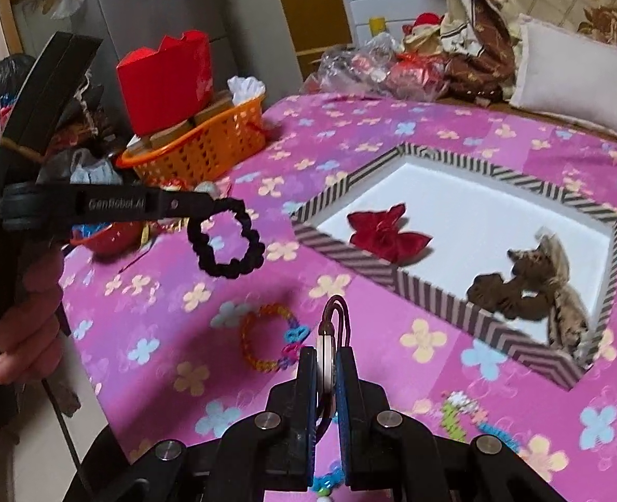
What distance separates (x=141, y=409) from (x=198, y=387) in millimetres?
67

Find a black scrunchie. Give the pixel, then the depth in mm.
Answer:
(226, 239), 427 mm

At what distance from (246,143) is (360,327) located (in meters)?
0.503

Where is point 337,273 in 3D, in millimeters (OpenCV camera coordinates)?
(29, 22, 324)

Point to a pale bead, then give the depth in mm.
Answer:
(325, 364), 115 mm

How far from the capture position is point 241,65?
160.3cm

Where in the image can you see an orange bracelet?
[269,335]

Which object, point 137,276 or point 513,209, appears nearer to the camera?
point 513,209

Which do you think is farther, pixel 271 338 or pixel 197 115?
pixel 197 115

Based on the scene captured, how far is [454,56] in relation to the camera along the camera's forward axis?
76.7 cm

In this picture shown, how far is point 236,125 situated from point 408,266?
1.537 feet

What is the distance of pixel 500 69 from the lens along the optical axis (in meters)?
0.685

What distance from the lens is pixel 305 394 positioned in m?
0.086

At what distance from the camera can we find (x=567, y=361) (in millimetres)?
151

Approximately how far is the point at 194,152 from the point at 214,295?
0.325 metres

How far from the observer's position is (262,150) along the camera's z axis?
0.666 metres

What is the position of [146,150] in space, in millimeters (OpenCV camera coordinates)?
(-310, -196, 538)

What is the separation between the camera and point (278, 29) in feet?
4.309

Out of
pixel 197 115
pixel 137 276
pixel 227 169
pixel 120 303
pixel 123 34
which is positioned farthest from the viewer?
pixel 123 34

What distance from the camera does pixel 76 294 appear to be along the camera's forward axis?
437 mm
